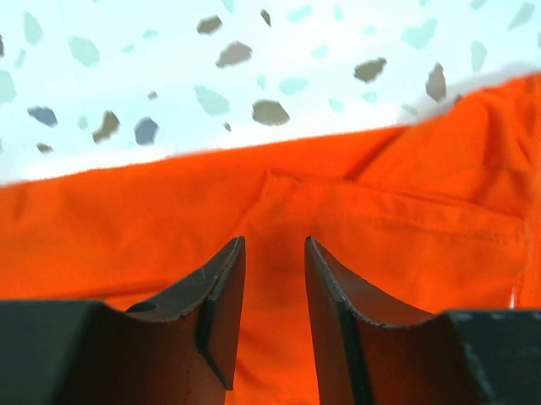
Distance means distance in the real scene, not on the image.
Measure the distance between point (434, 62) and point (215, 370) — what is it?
7.65 inches

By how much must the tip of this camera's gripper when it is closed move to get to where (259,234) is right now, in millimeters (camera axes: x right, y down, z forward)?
(-9, -3, 33)

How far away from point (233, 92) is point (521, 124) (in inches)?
5.91

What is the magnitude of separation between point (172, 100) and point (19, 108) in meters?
0.085

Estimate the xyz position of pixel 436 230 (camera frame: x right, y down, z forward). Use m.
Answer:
(0.085, 0.012, 0.178)

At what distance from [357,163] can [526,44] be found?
0.121 metres

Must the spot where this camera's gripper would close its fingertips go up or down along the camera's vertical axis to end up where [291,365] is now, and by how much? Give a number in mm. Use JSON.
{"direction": "down", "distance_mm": 78}

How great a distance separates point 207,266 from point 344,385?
0.187 ft

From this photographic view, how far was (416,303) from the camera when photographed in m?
0.193

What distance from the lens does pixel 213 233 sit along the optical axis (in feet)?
0.604

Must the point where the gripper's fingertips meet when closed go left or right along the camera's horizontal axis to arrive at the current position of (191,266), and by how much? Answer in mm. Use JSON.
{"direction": "left", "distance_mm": 46}

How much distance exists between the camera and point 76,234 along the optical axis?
180mm

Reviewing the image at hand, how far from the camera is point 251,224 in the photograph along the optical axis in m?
0.183

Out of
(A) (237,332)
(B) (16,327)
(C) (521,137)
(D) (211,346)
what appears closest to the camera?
(B) (16,327)

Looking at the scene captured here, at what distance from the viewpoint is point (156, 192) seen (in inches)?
7.19

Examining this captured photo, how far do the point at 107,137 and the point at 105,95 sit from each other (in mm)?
23

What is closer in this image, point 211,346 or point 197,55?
point 211,346

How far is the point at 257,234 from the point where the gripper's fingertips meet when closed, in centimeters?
3.4

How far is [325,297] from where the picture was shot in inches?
3.49

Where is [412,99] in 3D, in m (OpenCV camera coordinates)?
(0.078, -0.063, 0.191)

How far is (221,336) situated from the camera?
8.7 cm

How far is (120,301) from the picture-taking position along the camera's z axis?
0.605 ft

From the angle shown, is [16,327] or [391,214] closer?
[16,327]

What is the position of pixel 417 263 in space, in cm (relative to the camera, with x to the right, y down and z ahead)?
(7.9, 3.2, 18.8)

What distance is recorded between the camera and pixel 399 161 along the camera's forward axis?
172 mm

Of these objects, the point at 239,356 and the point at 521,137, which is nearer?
the point at 521,137

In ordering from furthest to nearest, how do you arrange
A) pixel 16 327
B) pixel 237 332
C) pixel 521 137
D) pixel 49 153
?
pixel 49 153 → pixel 521 137 → pixel 237 332 → pixel 16 327
